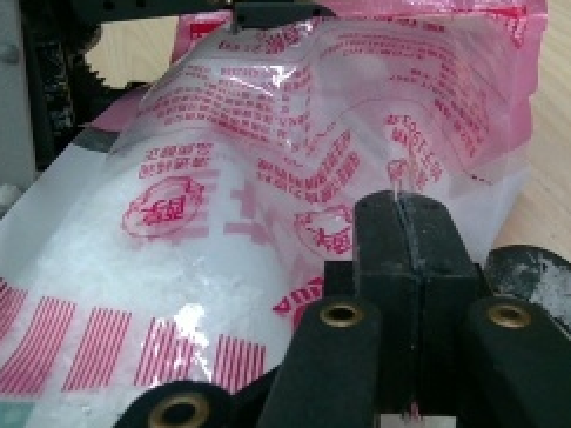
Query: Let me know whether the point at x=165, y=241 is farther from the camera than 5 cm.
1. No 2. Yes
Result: 2. Yes
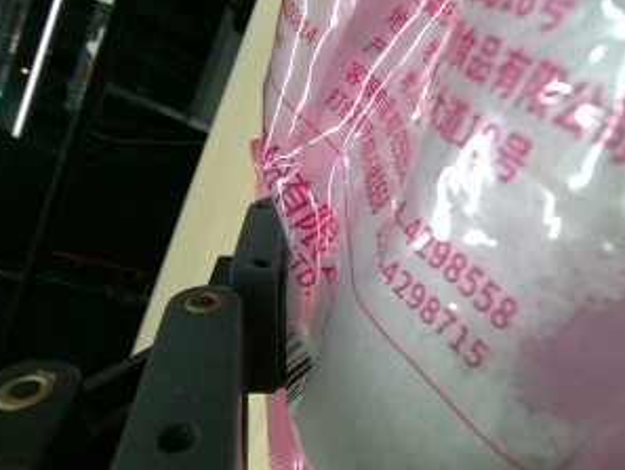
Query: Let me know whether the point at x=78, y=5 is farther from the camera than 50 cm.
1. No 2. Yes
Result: 2. Yes
